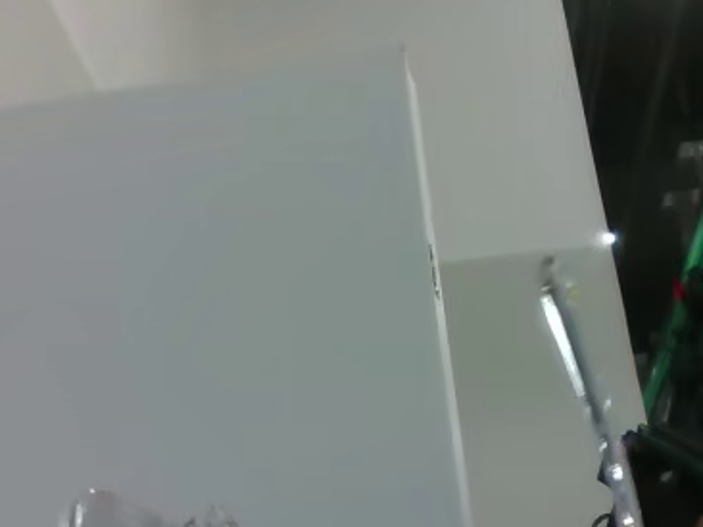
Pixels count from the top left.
[request] Please tell me whether pixel (125, 506) or pixel (569, 206) is farther from the camera. Return JSON.
[reply] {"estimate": "pixel (569, 206)"}
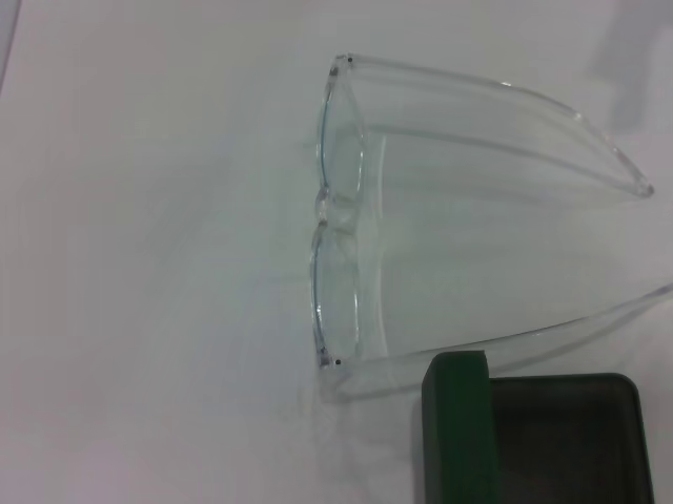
[request] Please tell me whether pixel (117, 376) or pixel (535, 245) is farther from the camera. Return JSON.
[reply] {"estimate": "pixel (117, 376)"}
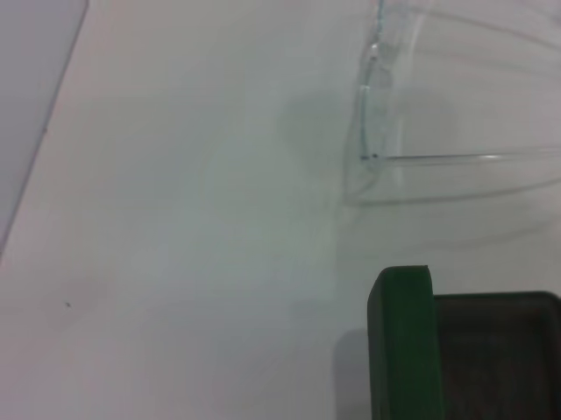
[request] Please tell me whether pixel (209, 13) or pixel (409, 53) is farther from the camera. Return JSON.
[reply] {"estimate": "pixel (209, 13)"}
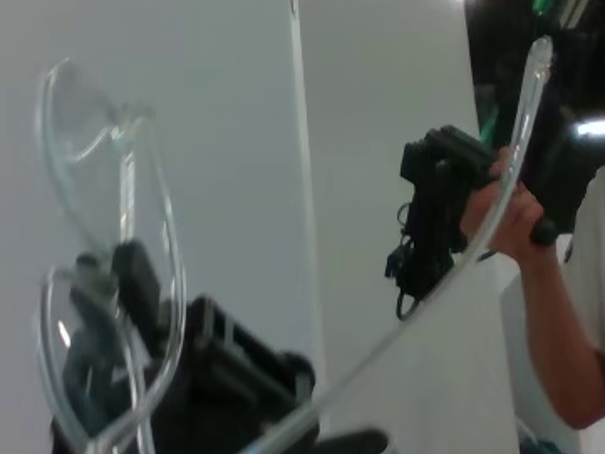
[request] Please tell me whether pixel (463, 47) or pixel (272, 148) is farther from the camera. Return JSON.
[reply] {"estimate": "pixel (463, 47)"}
